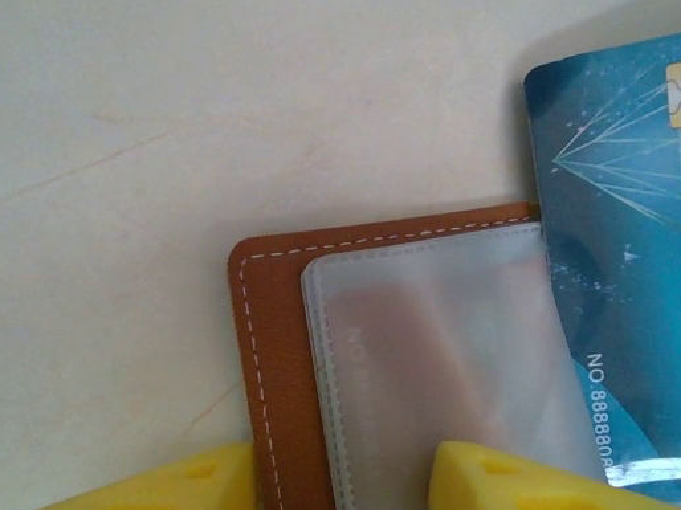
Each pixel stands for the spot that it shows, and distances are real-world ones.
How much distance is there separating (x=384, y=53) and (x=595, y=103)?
1.50 inches

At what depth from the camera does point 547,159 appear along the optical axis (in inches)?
3.70

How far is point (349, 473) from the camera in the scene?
0.088 metres

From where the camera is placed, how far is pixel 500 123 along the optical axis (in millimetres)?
99

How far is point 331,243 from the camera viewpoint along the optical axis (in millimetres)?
89

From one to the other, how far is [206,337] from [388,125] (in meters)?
0.050

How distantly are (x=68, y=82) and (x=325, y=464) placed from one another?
0.250 feet

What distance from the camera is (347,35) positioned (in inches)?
3.66

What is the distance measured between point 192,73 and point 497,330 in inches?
2.71

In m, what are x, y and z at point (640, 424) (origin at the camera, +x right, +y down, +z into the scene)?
(0.055, 0.031, 0.094)

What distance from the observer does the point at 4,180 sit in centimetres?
8.3

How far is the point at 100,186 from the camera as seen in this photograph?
0.086 meters

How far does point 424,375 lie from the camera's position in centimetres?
9.0

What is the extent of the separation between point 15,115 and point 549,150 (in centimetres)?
9.0

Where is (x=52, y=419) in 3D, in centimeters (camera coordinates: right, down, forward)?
(-4.8, 2.8, 8.6)

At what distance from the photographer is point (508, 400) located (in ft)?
0.303

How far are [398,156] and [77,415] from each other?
71 mm

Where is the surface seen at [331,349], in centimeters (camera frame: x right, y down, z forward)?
(-0.1, 1.6, 8.7)
